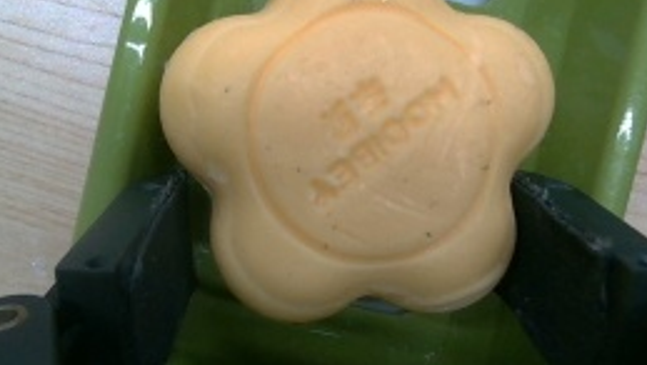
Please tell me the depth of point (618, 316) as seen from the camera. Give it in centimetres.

About 6.8 centimetres.

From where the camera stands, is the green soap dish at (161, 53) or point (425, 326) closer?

The green soap dish at (161, 53).

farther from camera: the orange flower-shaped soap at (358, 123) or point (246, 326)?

Point (246, 326).

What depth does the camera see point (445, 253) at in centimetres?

About 7.5 centimetres.

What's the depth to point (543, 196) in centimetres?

About 8.4 centimetres.

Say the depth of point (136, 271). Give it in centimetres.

About 6.7 centimetres.

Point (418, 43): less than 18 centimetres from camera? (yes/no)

Yes.

